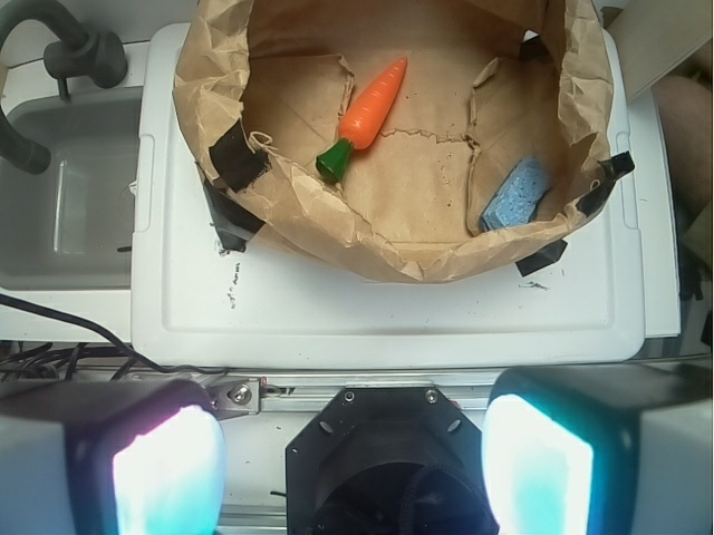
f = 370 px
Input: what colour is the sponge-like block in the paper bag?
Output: it's blue.
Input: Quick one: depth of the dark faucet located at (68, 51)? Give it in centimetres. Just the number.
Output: 28.4
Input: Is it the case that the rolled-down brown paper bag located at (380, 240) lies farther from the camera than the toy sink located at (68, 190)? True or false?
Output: false
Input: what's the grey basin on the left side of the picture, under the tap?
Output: a sink
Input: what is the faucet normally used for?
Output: it's used to run water into the sink.
